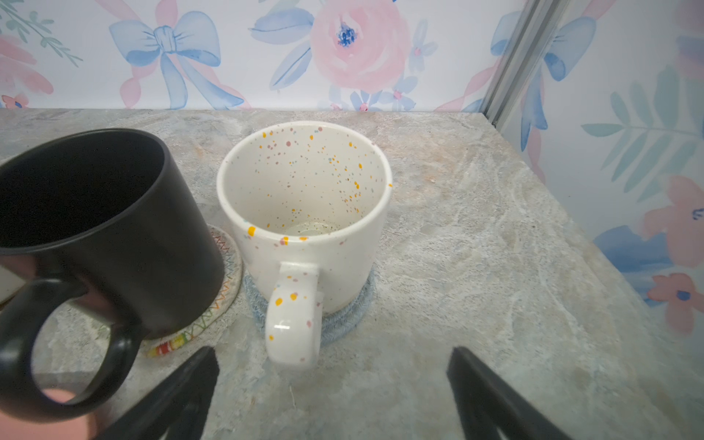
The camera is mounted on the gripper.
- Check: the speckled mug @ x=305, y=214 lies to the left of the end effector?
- yes
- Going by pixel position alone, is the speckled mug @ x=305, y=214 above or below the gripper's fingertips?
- above
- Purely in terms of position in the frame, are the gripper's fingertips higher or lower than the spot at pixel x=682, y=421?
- higher
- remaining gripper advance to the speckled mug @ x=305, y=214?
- around 4.8 inches
